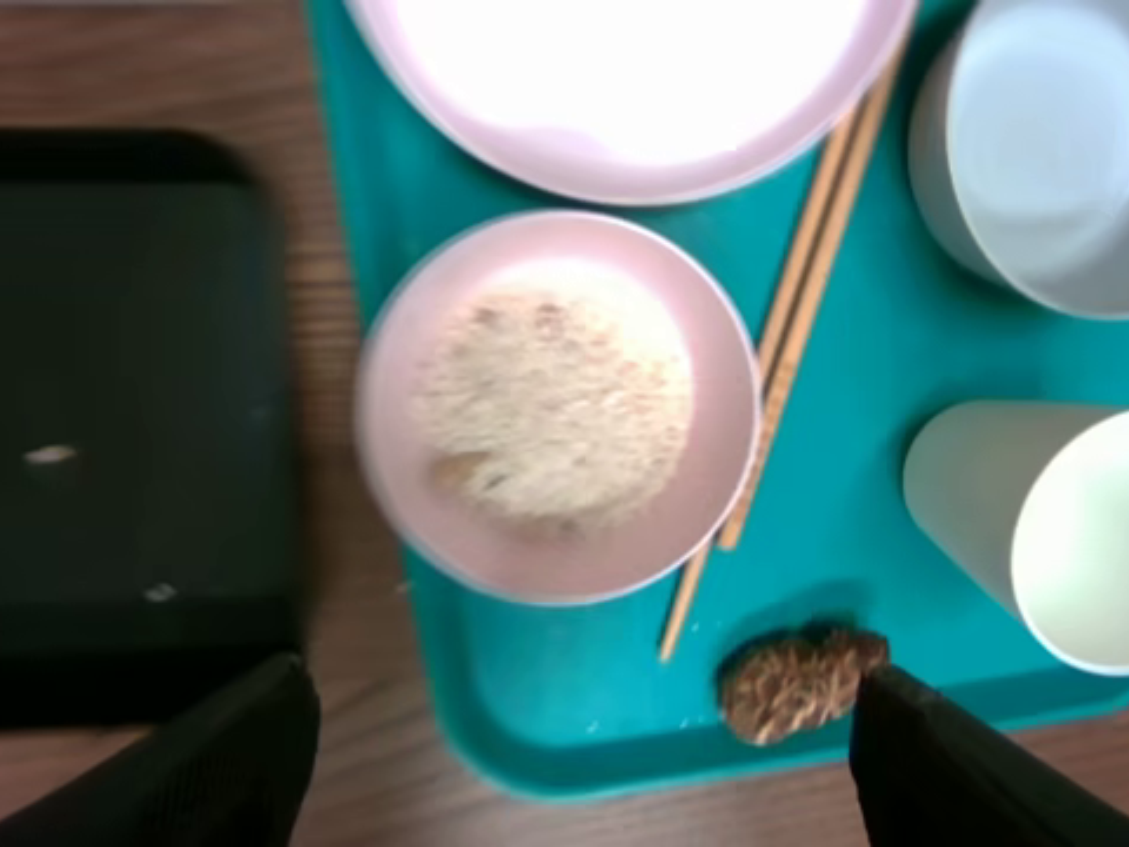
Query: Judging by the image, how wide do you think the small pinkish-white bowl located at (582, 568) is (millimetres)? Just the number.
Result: 130
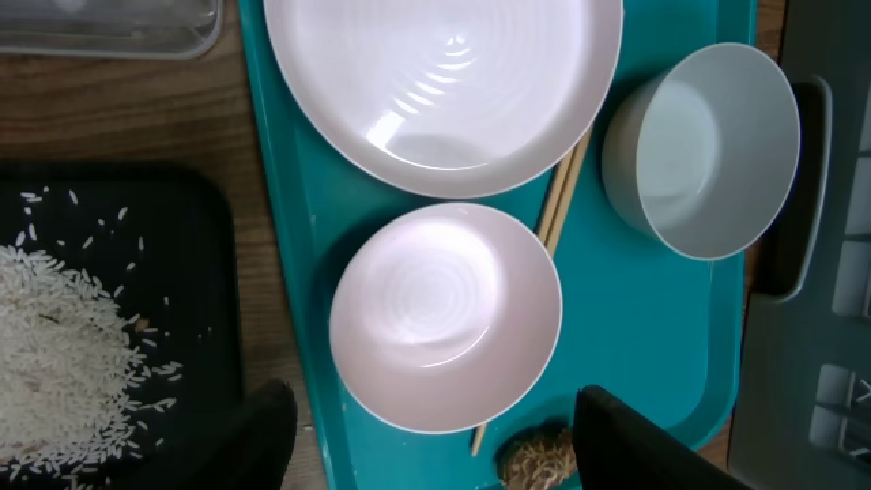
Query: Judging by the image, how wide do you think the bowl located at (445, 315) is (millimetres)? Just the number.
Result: 119
